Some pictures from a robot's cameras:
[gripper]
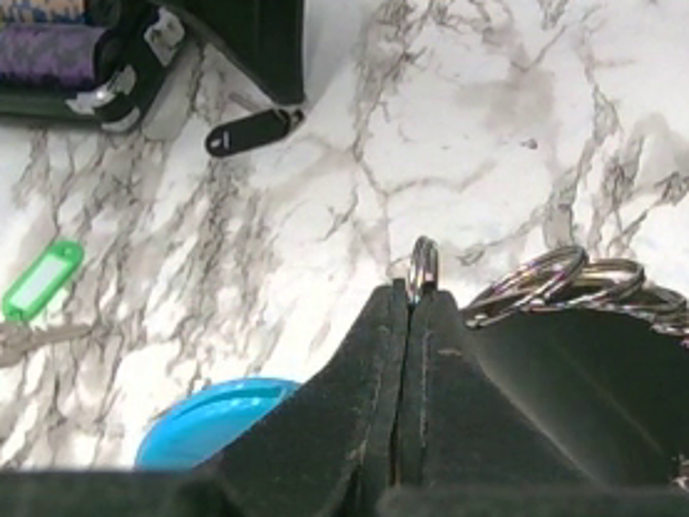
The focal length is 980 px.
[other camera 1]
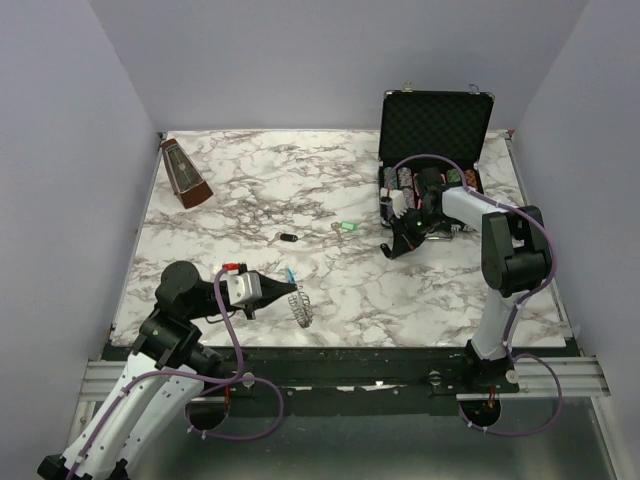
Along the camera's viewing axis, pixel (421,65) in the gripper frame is 0.520 metres out.
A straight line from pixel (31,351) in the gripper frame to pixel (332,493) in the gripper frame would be 0.435 metres long.
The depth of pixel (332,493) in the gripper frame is 0.078 metres.
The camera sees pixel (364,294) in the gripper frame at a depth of 0.451 metres.
